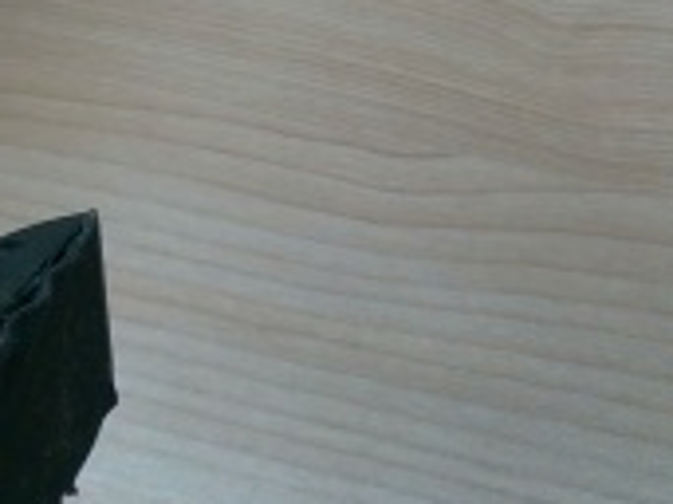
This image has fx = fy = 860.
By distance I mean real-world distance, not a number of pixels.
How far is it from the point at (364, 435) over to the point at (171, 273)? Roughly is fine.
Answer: Around 5 cm
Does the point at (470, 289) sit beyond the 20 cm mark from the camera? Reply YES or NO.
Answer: NO
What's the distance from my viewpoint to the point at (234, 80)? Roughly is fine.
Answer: Around 21 cm
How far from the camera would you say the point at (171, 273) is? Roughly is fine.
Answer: Around 18 cm
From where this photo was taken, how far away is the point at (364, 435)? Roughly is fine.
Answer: Around 15 cm
